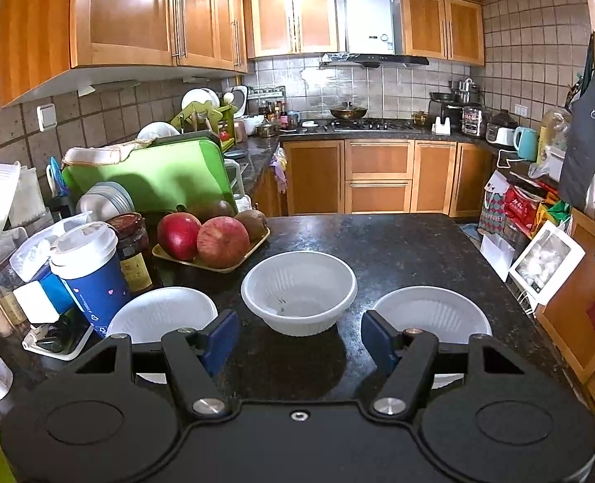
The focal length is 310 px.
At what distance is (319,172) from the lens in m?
2.497

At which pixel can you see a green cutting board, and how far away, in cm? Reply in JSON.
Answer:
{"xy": [154, 174], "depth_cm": 57.4}

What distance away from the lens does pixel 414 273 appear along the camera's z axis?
43.8 centimetres

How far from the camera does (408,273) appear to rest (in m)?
0.436

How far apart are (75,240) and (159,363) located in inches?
10.76

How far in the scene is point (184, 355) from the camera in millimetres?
81

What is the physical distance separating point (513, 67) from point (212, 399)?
279.4 cm

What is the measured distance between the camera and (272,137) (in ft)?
7.505

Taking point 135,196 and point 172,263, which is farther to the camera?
point 135,196

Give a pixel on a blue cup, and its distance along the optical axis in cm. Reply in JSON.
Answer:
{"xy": [92, 277], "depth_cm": 27.1}

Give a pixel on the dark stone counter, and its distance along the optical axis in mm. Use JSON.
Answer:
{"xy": [401, 248], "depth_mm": 498}

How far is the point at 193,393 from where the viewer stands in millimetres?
63

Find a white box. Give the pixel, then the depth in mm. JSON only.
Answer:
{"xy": [545, 256], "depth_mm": 1136}

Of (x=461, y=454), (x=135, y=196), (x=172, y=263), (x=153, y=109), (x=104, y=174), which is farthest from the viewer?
(x=153, y=109)

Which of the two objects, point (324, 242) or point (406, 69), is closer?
point (324, 242)

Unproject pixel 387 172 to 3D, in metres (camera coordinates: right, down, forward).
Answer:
(0.752, -0.584, 2.462)

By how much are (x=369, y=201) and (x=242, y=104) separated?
55.52 inches

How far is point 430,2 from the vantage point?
6.163 feet

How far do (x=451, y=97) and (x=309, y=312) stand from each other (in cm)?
290.0

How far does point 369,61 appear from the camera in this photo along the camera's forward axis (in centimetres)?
221.8

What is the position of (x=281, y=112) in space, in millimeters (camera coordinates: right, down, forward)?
(-141, -1157, 2576)
